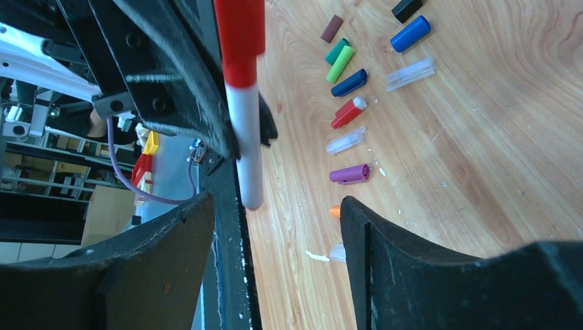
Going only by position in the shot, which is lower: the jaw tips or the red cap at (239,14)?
the jaw tips
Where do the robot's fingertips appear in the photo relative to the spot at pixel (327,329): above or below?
above
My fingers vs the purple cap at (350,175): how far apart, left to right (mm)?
right 63 mm
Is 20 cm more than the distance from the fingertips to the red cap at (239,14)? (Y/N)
Y
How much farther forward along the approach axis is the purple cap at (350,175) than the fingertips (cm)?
around 8.2 cm
